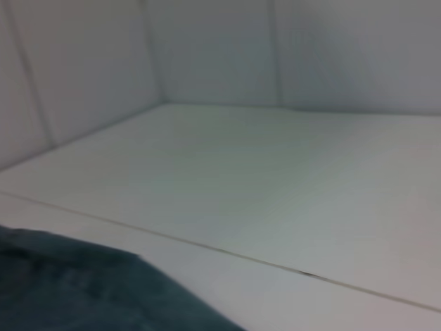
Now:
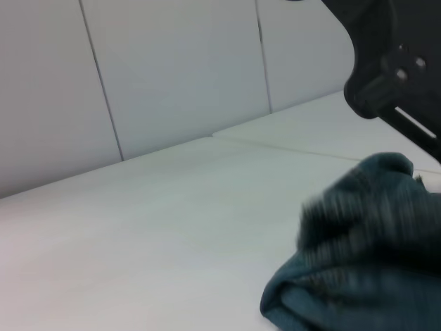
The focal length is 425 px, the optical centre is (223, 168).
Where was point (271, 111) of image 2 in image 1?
[55, 148]
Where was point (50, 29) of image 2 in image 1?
out of view
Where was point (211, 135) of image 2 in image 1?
out of view
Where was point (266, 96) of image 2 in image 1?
[47, 132]
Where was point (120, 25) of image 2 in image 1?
out of view
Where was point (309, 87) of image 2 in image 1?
[97, 119]
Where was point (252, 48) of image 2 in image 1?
[22, 83]
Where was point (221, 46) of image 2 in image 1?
out of view
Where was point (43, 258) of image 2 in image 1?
out of view
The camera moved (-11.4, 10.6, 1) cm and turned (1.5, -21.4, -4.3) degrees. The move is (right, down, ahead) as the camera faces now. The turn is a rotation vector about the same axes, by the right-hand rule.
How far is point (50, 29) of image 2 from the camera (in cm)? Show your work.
In image 1: out of view, so can't triangulate
Depth ≈ 74.2 cm
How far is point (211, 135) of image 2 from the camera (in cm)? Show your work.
In image 1: out of view, so can't triangulate
Depth ≈ 96.2 cm
